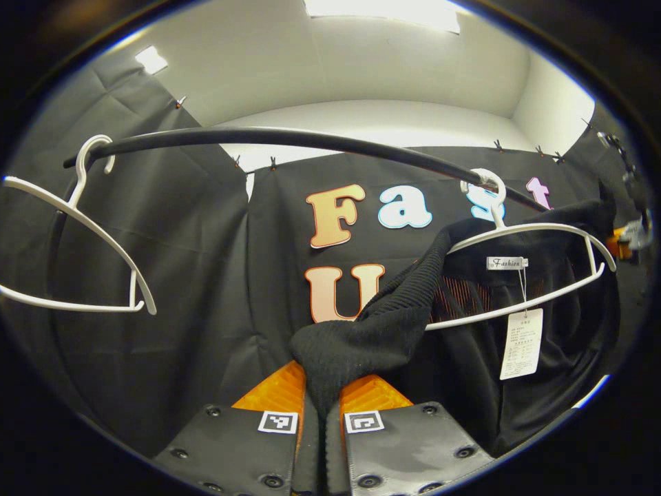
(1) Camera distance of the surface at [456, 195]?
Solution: 84.2 cm
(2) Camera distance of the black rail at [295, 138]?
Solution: 17.0 cm
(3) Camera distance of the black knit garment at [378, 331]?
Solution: 12.8 cm
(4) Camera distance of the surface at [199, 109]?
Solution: 142.1 cm
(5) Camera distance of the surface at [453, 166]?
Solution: 21.3 cm
